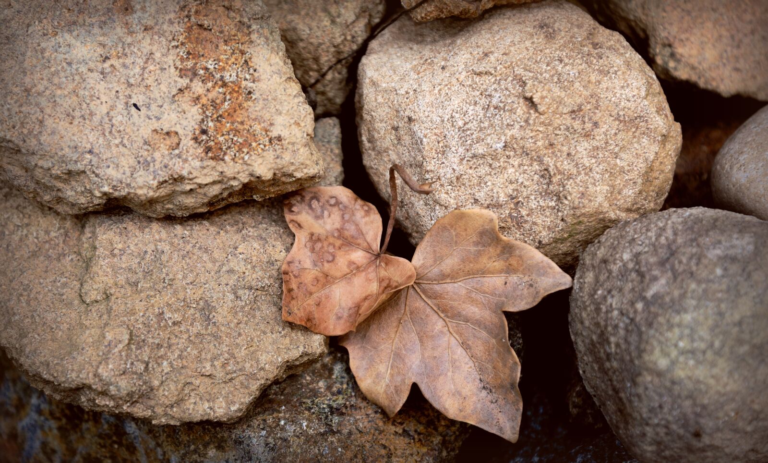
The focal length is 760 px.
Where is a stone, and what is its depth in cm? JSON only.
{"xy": [330, 150], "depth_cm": 27.8}
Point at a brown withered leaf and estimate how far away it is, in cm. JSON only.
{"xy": [456, 324], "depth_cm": 24.3}
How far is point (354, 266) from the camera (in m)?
0.24
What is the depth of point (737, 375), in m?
0.20
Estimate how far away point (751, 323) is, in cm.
20.2
